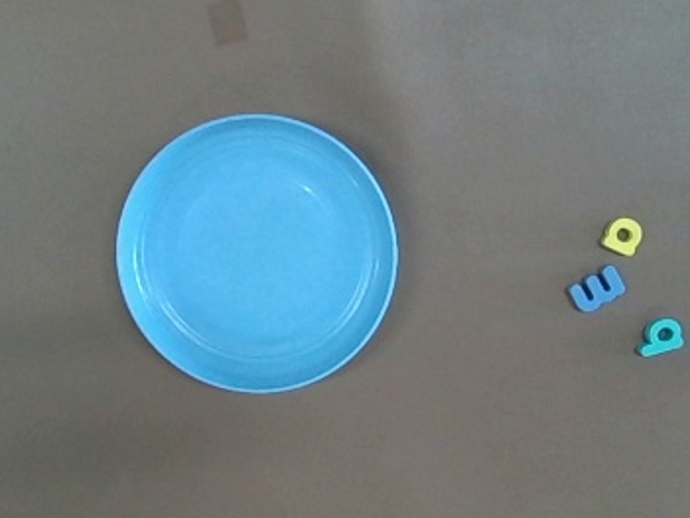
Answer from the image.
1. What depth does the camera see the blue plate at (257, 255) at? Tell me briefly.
About 555mm.
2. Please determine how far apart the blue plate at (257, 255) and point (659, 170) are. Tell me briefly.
About 297mm apart.
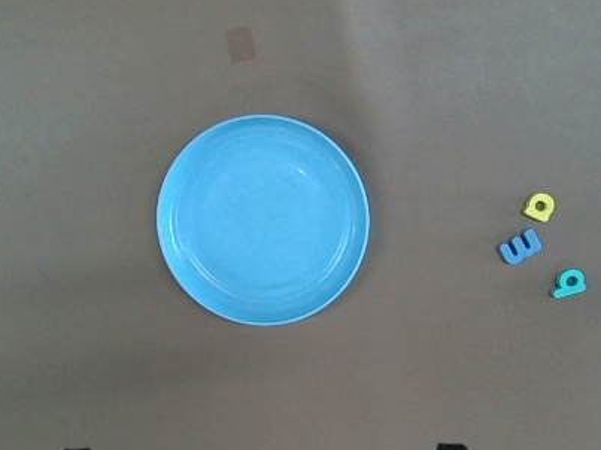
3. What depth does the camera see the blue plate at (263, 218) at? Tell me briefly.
About 557mm.
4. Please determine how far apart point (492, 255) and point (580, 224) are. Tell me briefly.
About 90mm apart.
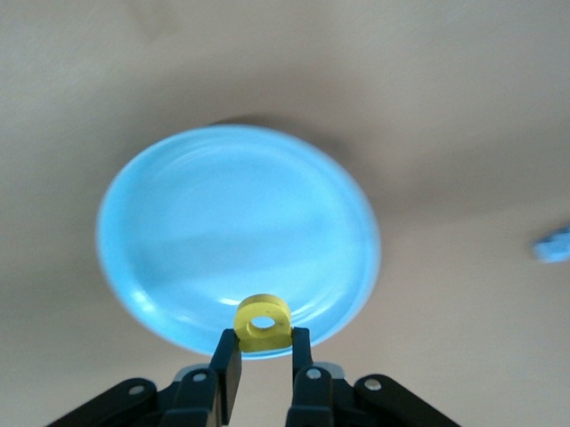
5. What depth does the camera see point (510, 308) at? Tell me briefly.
About 296mm.
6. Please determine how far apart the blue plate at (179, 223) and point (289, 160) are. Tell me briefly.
About 95mm apart.
